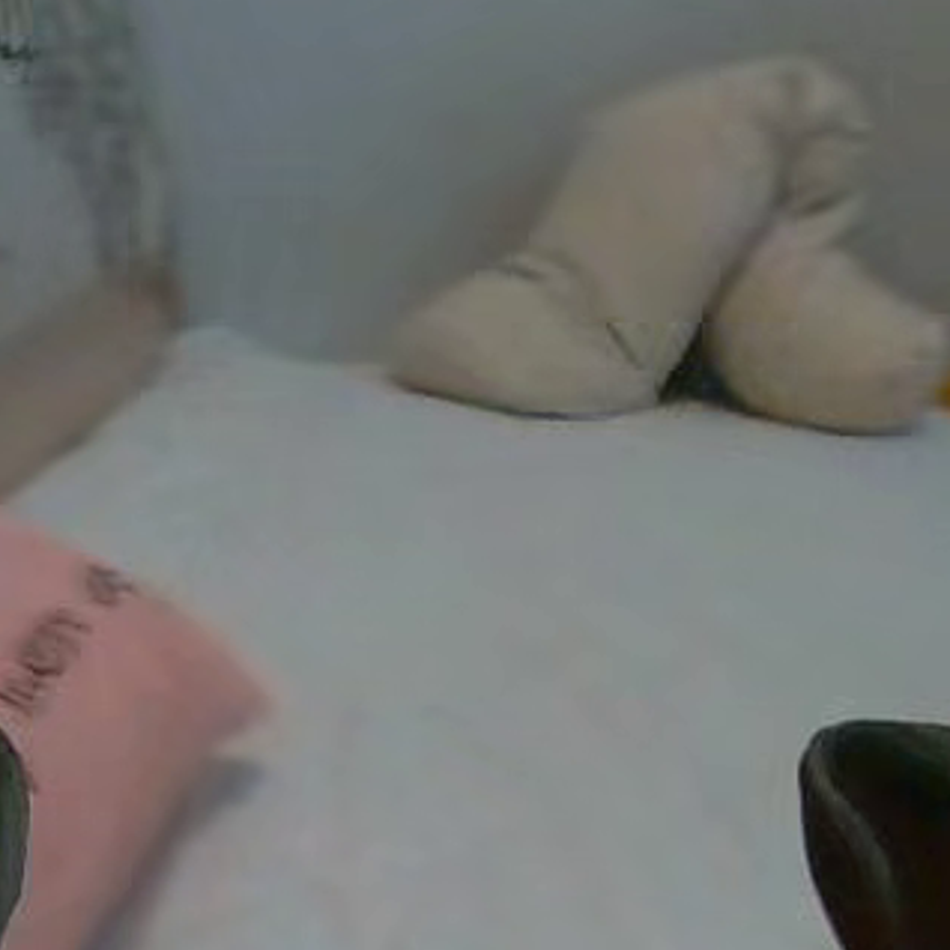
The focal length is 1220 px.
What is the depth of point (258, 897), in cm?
40.0
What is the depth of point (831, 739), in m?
0.102
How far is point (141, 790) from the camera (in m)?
0.348
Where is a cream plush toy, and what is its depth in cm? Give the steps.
Position in the image: (700, 210)
Endpoints: (669, 370), (686, 78)
Size in pixels = sqrt((686 - 669)^2 + (370 - 78)^2) = 292 px
Physical size ≈ 24.1 cm
Distance = focal length * physical size / size in pixels = 1220 * 24.1 / 292 = 100.7 cm
